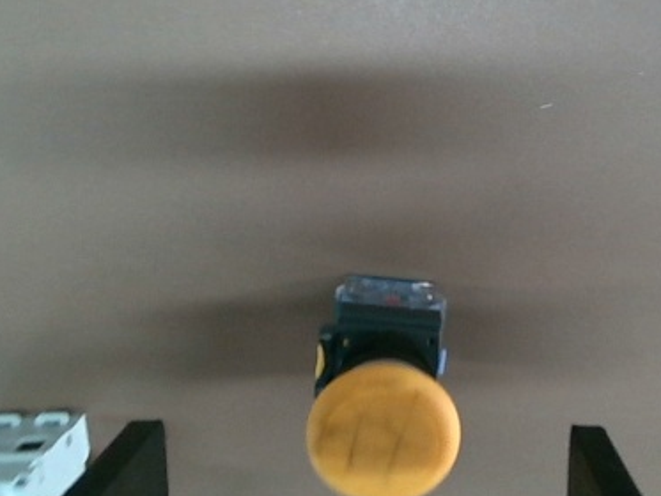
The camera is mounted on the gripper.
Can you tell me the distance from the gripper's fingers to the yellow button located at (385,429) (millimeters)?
5
